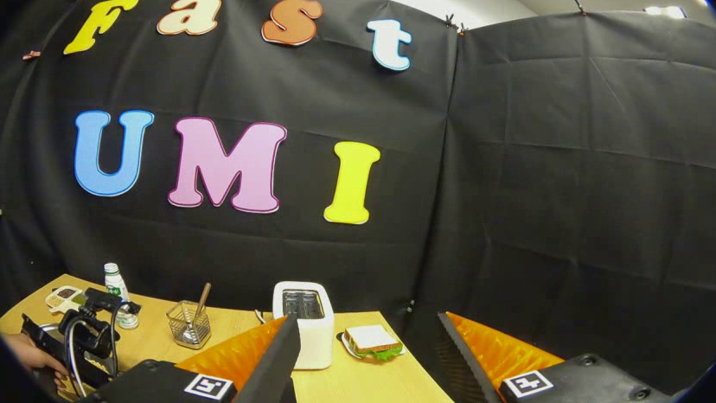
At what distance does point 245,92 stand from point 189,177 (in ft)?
1.19

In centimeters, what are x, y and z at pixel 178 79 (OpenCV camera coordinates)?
(-61.5, -46.3, 71.5)

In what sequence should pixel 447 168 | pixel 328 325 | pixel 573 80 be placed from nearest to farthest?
pixel 328 325 → pixel 573 80 → pixel 447 168

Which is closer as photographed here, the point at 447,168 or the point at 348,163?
the point at 348,163

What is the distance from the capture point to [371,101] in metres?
0.96

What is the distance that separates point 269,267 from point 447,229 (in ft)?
2.26

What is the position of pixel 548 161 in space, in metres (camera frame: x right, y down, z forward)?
(0.637, -0.149, 0.767)

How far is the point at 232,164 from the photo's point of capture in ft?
2.69

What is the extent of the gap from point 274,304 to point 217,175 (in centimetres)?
51.4

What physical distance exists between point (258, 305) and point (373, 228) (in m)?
0.53

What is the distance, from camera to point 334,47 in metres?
0.90

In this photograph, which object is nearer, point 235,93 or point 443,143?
point 235,93

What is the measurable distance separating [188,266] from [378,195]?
74.2 centimetres

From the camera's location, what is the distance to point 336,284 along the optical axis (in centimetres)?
98.8

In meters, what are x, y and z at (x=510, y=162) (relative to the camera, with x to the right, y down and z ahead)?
(0.543, -0.157, 0.879)

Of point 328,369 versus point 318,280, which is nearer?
point 328,369

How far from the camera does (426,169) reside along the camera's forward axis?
3.536ft

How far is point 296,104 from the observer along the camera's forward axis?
873 millimetres

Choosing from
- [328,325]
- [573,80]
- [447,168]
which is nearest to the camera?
[328,325]

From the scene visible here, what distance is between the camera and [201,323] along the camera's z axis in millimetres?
539

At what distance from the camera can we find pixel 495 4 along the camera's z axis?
1.57 m

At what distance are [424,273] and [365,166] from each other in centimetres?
55.2

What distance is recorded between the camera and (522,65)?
2.817 feet
